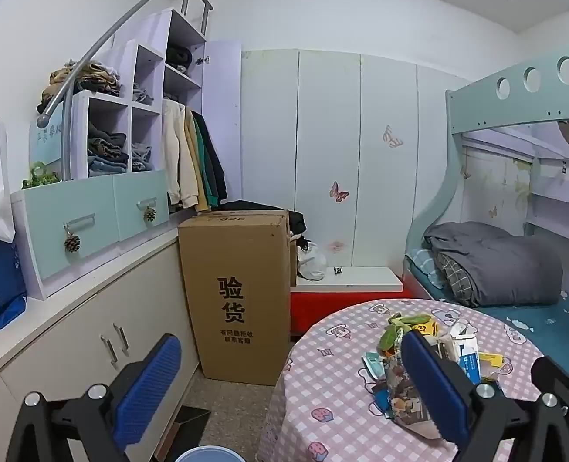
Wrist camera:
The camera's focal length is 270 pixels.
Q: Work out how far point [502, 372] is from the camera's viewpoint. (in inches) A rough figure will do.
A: 13 in
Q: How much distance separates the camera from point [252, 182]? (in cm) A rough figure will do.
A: 169 cm
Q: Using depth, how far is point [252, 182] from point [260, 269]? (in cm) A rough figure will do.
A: 79 cm
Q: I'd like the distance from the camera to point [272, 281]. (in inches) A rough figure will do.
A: 42 in
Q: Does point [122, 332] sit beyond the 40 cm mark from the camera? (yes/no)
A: yes
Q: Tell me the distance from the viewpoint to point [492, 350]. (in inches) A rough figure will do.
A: 15 in
